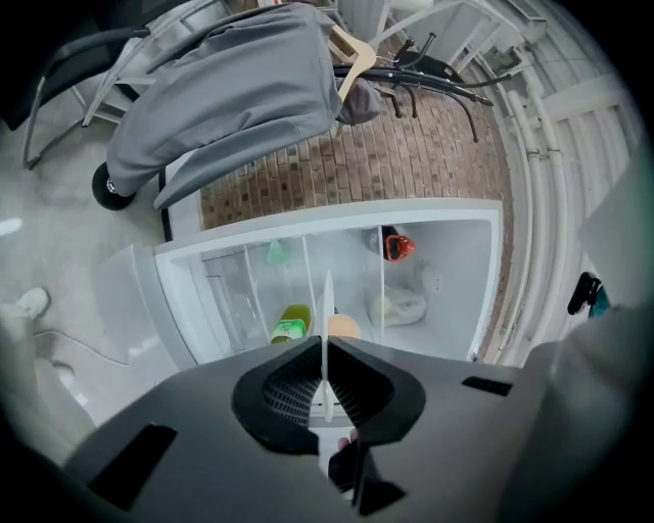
Quick one: depth of pixel (435, 205)?
Answer: 225mm
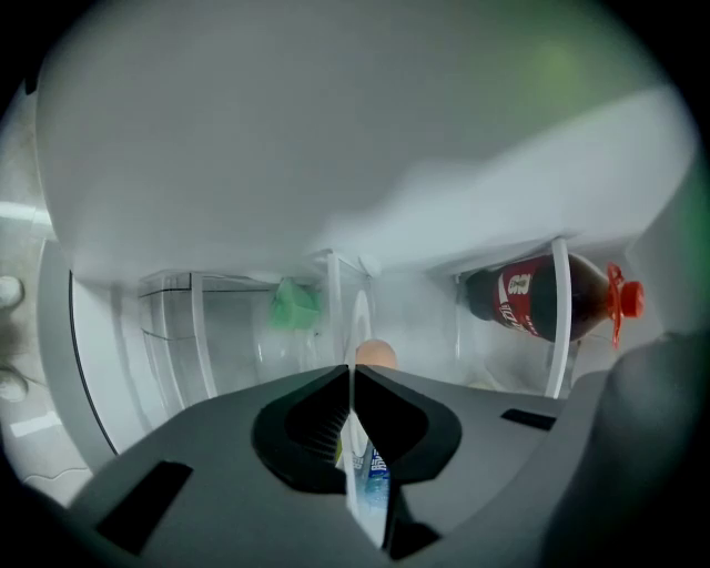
Quick one: depth of the egg at (375, 356)?
Answer: 138mm
